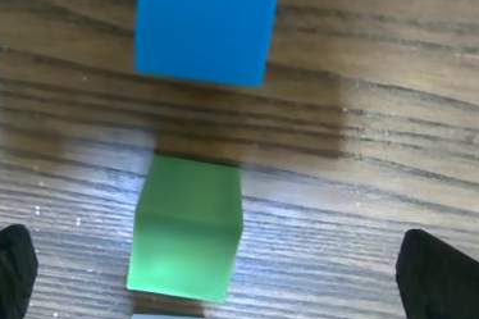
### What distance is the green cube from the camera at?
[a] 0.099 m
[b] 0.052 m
a

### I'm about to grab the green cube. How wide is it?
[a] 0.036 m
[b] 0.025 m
b

